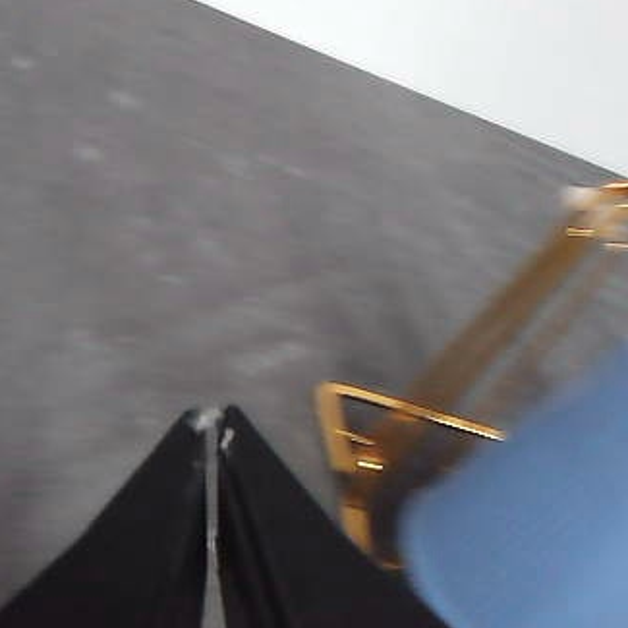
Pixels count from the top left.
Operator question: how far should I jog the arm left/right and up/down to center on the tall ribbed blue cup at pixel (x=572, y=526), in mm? right: 109 mm; down: 109 mm
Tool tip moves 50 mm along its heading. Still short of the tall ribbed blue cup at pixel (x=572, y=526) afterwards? yes
